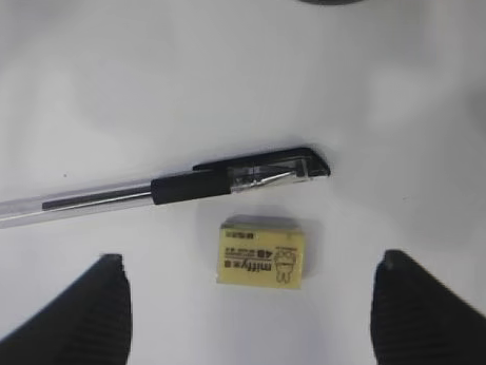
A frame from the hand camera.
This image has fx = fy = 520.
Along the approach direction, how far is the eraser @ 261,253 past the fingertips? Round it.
~6 cm.
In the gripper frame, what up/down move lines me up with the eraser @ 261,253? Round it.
Down 4 cm.
